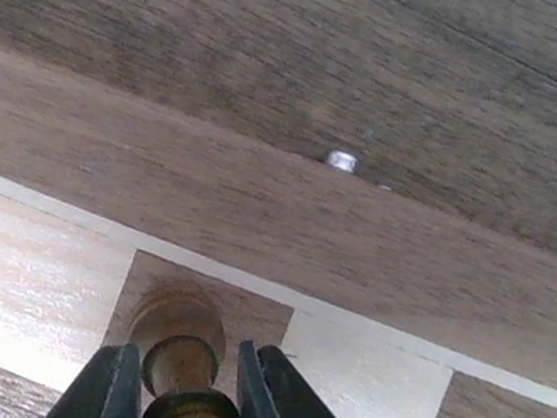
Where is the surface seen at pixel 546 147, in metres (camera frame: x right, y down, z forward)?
(0.058, -0.014, 0.152)

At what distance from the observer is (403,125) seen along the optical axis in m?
0.149

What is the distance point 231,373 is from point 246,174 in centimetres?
3.6

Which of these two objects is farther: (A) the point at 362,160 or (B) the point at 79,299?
(A) the point at 362,160

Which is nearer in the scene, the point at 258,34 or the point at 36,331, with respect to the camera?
the point at 36,331

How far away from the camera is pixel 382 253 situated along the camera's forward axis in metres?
0.125

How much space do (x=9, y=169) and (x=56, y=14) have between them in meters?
0.043

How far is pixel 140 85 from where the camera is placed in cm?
14.1

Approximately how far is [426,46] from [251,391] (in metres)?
0.095

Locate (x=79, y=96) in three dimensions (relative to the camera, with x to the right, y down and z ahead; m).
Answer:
(-0.036, -0.020, 0.116)

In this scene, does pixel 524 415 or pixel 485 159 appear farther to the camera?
pixel 485 159

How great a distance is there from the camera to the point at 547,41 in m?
0.151

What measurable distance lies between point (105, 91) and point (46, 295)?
3.9 cm

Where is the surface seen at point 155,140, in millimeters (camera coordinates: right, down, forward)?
(-23, -12, 118)

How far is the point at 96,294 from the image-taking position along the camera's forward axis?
0.119 metres

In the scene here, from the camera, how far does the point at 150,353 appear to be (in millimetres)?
112

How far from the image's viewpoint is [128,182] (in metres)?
0.118

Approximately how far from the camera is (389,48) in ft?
0.482

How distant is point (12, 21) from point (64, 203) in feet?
0.162

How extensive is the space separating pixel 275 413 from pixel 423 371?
61 mm

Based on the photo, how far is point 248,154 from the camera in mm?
121
